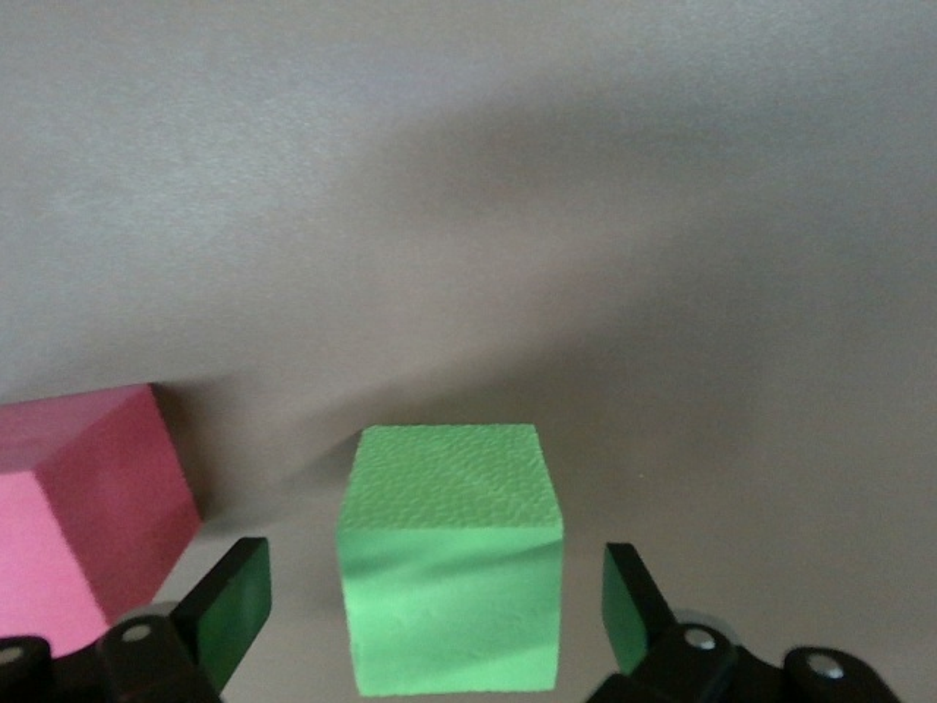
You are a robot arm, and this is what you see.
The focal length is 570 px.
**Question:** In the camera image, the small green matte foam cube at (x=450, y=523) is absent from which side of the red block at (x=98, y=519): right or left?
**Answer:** left

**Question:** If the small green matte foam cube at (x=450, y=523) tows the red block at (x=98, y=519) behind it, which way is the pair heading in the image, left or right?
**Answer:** right

